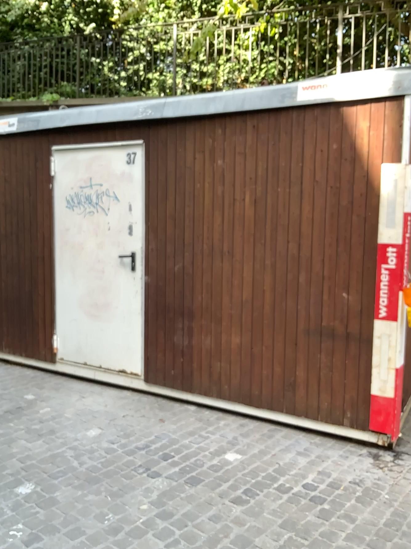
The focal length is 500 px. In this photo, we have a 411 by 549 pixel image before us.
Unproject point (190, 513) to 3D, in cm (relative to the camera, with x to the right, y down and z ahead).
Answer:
(-8, 124, 259)

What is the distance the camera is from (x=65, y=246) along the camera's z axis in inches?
185

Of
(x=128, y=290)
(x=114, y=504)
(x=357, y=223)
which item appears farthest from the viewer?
(x=128, y=290)

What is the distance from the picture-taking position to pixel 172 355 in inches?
164

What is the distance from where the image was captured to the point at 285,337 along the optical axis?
11.9 ft

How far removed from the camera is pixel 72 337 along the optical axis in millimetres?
4721

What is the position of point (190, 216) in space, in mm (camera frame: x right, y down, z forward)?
(-117, -461, 3950)

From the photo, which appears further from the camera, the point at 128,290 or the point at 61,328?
the point at 61,328

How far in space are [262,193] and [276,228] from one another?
0.91ft

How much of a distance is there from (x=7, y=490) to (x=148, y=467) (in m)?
0.80

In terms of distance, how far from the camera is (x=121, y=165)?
425 centimetres

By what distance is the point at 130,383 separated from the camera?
4.41 m

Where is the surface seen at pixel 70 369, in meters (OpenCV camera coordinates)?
(-1.29, 0.91, 4.76)

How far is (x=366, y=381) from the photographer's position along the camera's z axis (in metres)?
3.34

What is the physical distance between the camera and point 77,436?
11.3 feet

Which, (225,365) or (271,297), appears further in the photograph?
(225,365)

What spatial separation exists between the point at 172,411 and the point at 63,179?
92.4 inches

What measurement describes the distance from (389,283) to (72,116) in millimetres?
3015

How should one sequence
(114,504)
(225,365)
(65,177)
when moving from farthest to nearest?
(65,177), (225,365), (114,504)

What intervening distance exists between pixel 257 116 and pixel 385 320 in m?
1.68

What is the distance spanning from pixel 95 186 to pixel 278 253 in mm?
1834

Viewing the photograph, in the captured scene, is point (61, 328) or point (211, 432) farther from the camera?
point (61, 328)

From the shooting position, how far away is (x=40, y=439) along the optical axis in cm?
340
